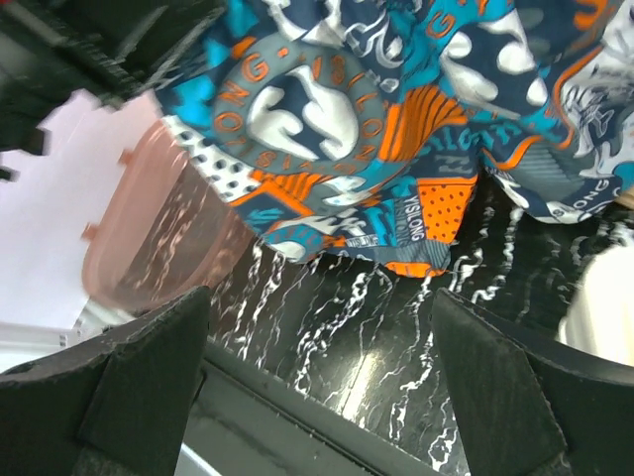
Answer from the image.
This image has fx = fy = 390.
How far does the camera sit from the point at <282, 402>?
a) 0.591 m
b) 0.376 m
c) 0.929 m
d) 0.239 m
a) 0.591 m
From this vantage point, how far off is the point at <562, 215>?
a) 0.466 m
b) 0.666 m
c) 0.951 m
a) 0.466 m
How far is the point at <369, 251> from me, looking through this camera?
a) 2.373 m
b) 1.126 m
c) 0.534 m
c) 0.534 m
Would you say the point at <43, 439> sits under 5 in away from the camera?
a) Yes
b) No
a) Yes
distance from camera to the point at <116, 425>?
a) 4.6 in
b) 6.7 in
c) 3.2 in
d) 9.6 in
c) 3.2 in
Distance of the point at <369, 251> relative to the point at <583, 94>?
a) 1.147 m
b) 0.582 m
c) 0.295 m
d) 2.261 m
c) 0.295 m
